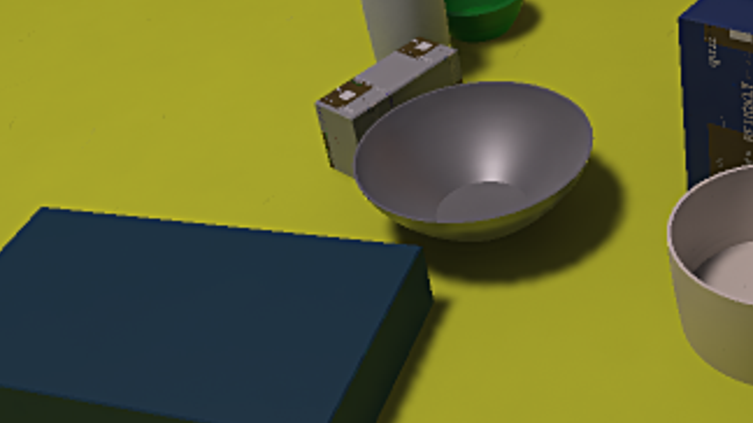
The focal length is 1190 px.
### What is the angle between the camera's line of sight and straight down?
53 degrees.

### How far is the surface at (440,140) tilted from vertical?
43 degrees.

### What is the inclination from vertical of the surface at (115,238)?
90 degrees.

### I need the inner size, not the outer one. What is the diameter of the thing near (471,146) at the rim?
103 millimeters.

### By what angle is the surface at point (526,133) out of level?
47 degrees.

